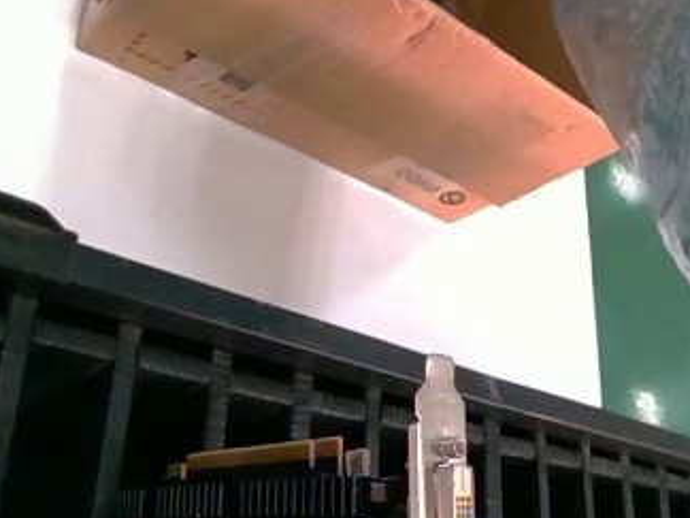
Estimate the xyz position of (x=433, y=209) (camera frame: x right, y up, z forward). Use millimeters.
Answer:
(68, 37, 637)

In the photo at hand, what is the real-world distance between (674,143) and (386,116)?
29.0 cm

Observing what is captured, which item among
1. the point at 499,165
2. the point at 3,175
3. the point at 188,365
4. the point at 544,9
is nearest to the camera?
the point at 188,365

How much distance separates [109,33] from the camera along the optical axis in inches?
18.71

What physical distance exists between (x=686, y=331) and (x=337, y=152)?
2.004 meters

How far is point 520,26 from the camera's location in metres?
0.668

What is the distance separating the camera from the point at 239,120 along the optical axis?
545 mm

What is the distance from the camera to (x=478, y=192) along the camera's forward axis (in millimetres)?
609

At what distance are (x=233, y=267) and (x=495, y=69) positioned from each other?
7.73 inches

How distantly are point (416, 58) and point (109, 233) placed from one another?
198 mm

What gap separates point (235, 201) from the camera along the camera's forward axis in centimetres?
53.0

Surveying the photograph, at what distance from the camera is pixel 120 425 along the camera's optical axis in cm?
29.9

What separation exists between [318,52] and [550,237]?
343mm

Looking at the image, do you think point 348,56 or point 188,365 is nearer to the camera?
point 188,365

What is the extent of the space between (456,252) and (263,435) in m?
0.326

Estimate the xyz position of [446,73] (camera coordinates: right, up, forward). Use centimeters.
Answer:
(5.9, 10.9, 48.6)

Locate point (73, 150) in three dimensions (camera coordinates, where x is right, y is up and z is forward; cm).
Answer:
(-15.0, 6.0, 47.1)

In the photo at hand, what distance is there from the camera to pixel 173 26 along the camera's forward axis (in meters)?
0.464

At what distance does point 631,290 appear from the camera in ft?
7.129

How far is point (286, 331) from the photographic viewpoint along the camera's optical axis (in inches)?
12.99

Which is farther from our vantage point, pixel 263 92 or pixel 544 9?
pixel 544 9

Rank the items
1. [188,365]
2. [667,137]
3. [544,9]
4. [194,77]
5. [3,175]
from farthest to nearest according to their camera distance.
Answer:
[544,9], [194,77], [3,175], [188,365], [667,137]
